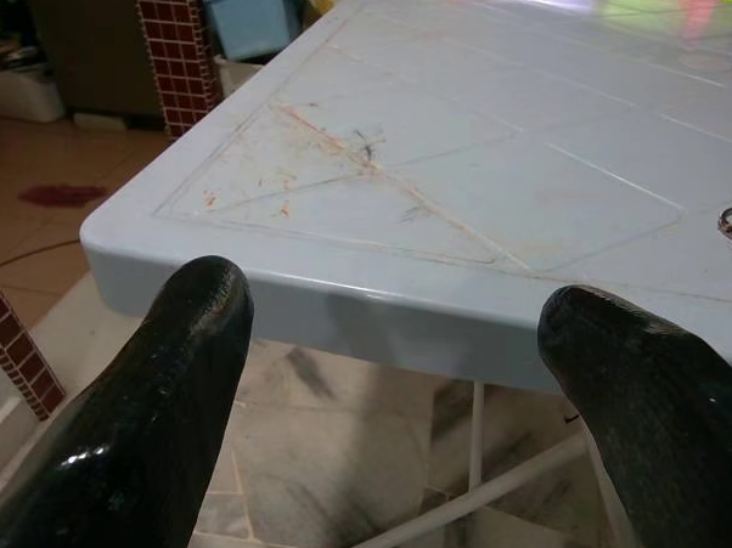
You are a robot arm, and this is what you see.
<question>Report the depth value at the surface at column 270, row 475. Measure in inches.</question>
<answer>About 34.2 in.</answer>
<question>Is the surface at column 590, row 325 or the surface at column 148, row 209 the nearer one?</question>
<answer>The surface at column 590, row 325.</answer>
<question>For this image, determine the depth of the surface at column 648, row 154. Measure in inches.</question>
<answer>About 11.9 in.</answer>
<question>Work out how far the surface at column 686, row 72 is from the camera's viewpoint. Measure in inches.</question>
<answer>About 16.9 in.</answer>
<question>what's the real distance the surface at column 683, row 293 to the surface at column 433, row 303
Measure in inches.</question>
<answer>About 4.2 in.</answer>
<question>Give the depth of the surface at column 683, row 293 relative to the camera. Measure in inches.</question>
<answer>About 8.1 in.</answer>
<question>Give an estimate of the distance between the surface at column 648, row 154 and the surface at column 270, row 475. Measure in inches.</question>
<answer>About 31.1 in.</answer>
<question>is the surface at column 433, row 303 further away than 20 in from cam
Return a boolean.</question>
<answer>False</answer>
